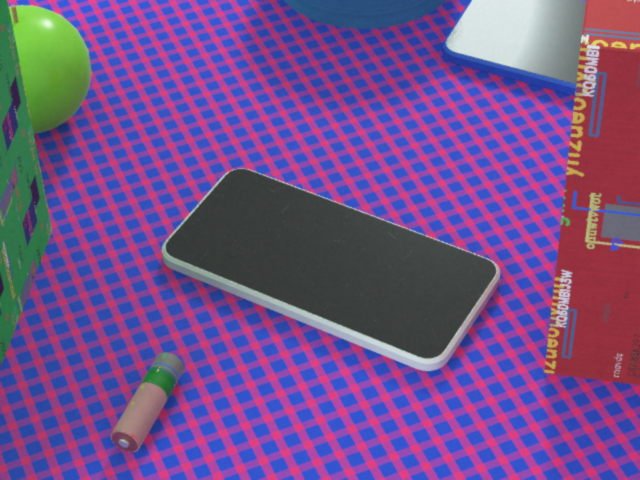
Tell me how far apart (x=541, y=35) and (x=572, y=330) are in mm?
248

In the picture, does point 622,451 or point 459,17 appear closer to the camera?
point 622,451

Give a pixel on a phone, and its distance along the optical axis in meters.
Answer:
(334,268), 0.817 meters

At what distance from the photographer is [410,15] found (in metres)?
0.965

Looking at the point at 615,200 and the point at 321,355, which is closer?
the point at 615,200

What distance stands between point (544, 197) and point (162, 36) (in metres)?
0.251

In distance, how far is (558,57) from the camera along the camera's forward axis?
929 millimetres

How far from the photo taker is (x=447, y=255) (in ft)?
2.695

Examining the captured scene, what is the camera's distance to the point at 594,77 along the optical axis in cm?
64.9

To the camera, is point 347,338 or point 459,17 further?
point 459,17

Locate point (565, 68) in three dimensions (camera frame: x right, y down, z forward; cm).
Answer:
(13.6, -9.5, 92.2)

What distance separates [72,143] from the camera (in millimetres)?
900

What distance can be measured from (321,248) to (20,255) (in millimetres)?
148

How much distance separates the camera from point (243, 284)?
2.660ft

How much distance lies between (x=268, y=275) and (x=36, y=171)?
0.125 meters

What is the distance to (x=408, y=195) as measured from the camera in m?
0.864

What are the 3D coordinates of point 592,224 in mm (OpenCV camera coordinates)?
(116, -7, 704)

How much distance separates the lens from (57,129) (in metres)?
0.908
